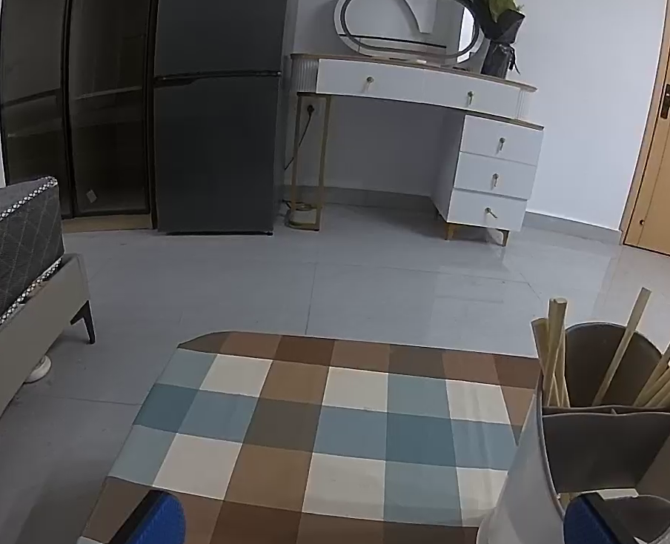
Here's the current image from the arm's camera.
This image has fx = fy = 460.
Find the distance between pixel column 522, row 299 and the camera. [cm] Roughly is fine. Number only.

149

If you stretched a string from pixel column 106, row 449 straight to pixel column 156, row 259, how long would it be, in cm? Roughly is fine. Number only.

92

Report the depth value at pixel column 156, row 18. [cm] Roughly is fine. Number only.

142

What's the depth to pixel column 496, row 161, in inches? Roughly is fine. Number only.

68

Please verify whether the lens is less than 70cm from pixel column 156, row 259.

no

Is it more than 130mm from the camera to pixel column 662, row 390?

yes

